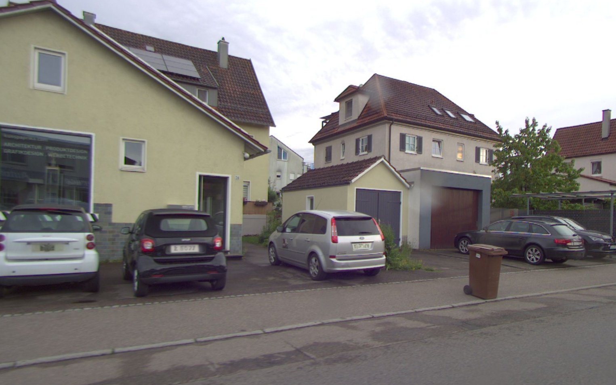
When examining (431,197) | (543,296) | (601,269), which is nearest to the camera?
(543,296)

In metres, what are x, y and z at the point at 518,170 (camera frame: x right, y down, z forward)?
(12.52, -1.27, 22.80)

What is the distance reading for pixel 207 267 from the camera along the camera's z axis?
7.74 m

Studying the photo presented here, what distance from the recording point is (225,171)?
13.0m

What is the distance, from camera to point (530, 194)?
23.0 m

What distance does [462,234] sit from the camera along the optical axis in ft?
50.1

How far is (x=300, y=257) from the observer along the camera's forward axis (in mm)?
9817

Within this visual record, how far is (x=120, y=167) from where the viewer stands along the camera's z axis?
11.7m

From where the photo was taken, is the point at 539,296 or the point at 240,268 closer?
the point at 539,296

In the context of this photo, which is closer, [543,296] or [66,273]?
[66,273]

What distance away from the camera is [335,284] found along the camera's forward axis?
338 inches

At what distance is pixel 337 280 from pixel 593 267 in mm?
8849

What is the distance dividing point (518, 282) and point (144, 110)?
36.5ft

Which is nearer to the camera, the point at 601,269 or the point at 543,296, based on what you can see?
the point at 543,296

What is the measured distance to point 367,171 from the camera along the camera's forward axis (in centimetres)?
1561

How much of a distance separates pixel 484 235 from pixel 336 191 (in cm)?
581

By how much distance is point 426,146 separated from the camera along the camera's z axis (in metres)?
27.1

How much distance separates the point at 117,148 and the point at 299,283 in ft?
22.0

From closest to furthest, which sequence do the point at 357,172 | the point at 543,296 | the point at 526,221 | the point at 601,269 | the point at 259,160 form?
the point at 543,296 → the point at 601,269 → the point at 526,221 → the point at 357,172 → the point at 259,160

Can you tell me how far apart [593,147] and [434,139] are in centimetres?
1691

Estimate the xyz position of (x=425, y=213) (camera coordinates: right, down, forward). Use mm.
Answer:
(4912, 822, 16275)

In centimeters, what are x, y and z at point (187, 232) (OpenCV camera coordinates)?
(-226, 74, 767)

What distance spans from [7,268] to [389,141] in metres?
21.7
